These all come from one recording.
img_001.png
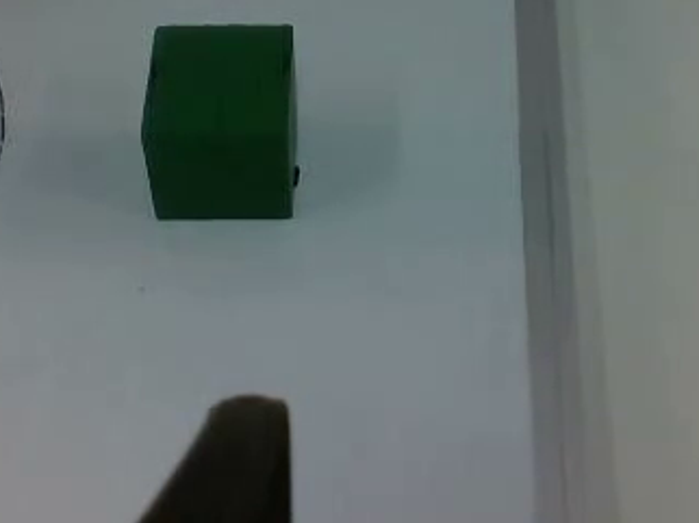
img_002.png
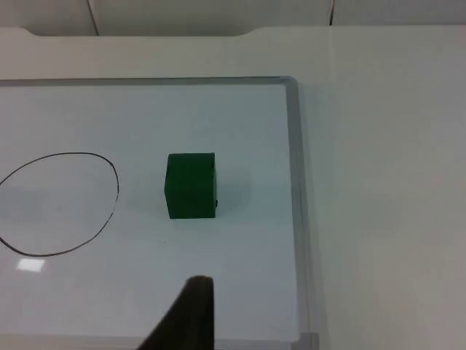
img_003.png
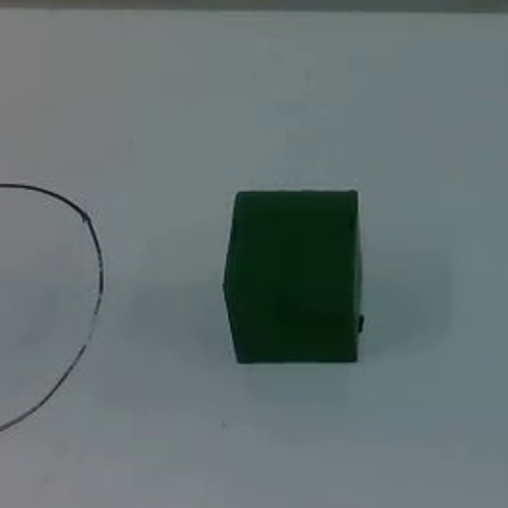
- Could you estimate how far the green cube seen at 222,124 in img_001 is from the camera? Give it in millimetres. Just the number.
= 438
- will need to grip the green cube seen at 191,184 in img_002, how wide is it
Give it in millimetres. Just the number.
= 51
